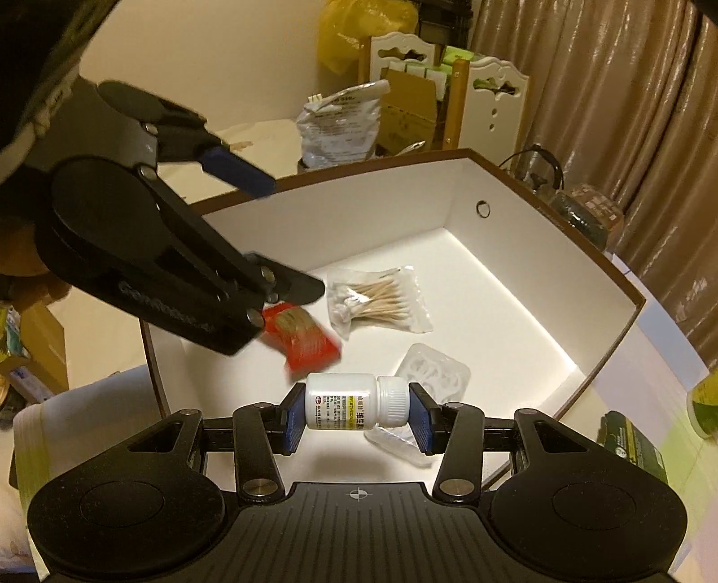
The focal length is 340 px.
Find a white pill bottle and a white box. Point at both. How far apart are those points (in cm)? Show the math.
White pill bottle: pixel (337, 399), depth ≈ 12.5 cm
White box: pixel (524, 302), depth ≈ 34.5 cm
Offset across the image ≈ 20.1 cm
Depth offset = 34.5 - 12.5 = 22.0 cm
Straight-line distance = √(offset across the image² + depth offset²) = √(20.1² + 22.0²) = 29.8 cm
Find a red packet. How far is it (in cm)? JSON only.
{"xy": [310, 349], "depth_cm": 26.0}
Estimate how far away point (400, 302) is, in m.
0.314
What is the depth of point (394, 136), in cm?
102.0
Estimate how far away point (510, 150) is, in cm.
102.2
